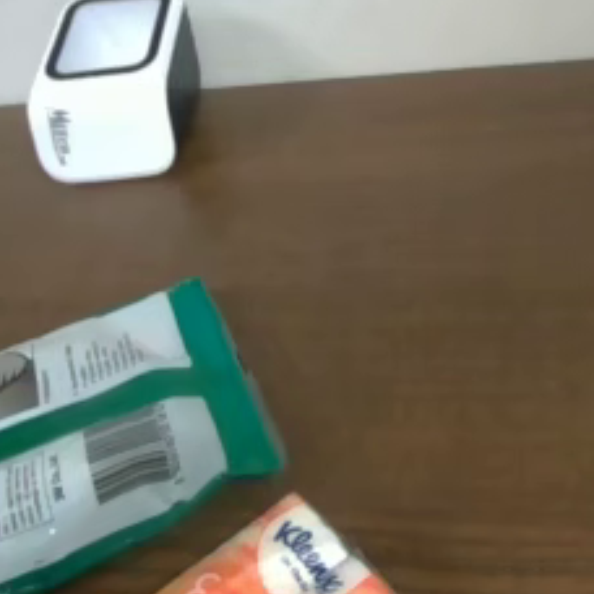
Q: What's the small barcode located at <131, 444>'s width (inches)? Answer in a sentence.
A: The real width of the small barcode located at <131, 444> is roughly 1.2 in.
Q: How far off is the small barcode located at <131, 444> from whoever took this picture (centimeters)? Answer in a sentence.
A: The z-distance from the camera to the small barcode located at <131, 444> is 31.5 cm.
